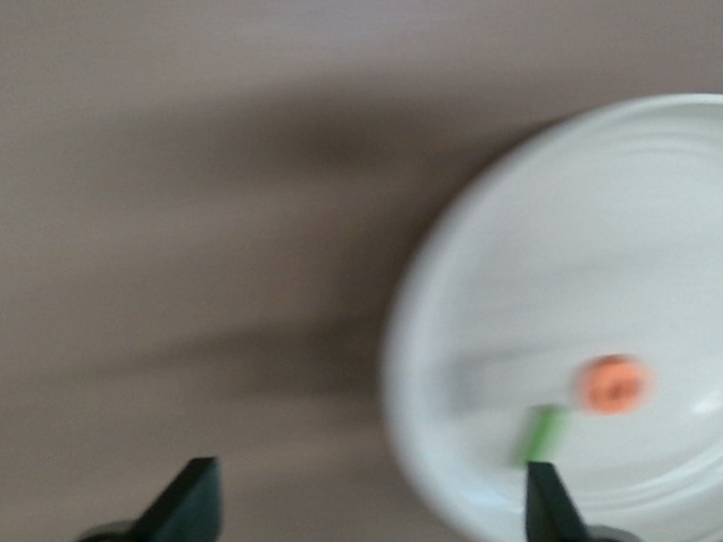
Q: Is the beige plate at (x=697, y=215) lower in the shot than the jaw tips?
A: No.
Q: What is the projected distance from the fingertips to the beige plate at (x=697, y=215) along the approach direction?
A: About 2.2 inches.
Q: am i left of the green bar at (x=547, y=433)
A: Yes.
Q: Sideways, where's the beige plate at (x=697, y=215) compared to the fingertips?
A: Right by 4.7 inches.
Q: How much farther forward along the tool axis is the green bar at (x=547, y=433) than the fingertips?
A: About 2.9 inches.
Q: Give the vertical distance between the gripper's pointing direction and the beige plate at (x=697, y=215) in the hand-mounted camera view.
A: Up by 3.0 inches.
